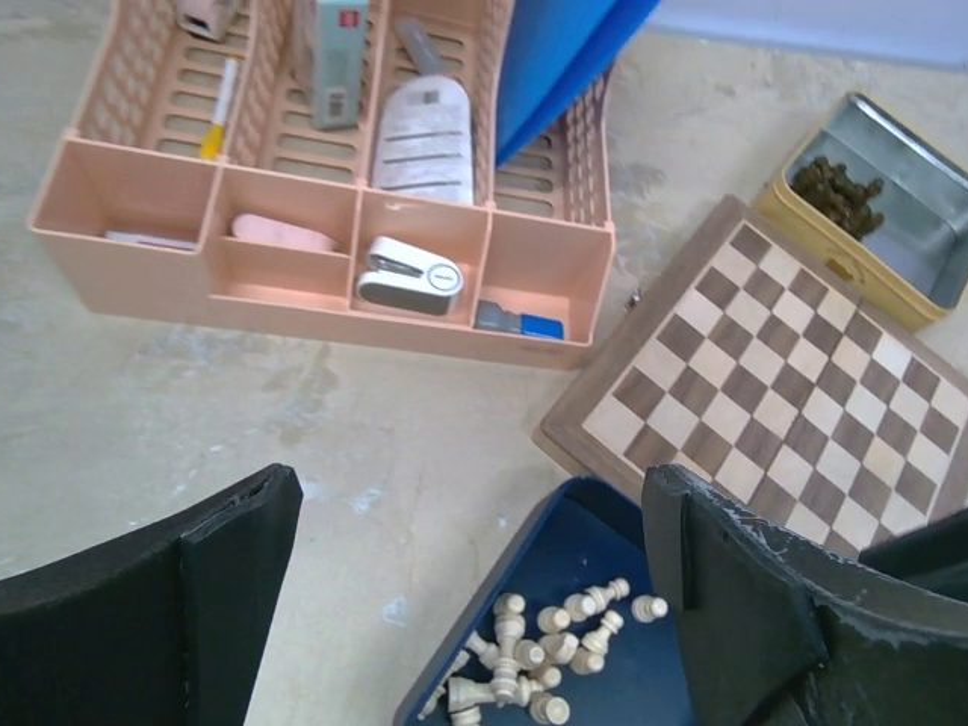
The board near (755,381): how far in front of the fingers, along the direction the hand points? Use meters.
0.237 m ahead.
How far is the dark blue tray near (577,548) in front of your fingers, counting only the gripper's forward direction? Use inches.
Around 4.6 in forward.
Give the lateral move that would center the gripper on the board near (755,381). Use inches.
It comes to 7.4 in right.
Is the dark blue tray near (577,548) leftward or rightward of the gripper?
Going by the photo, right.
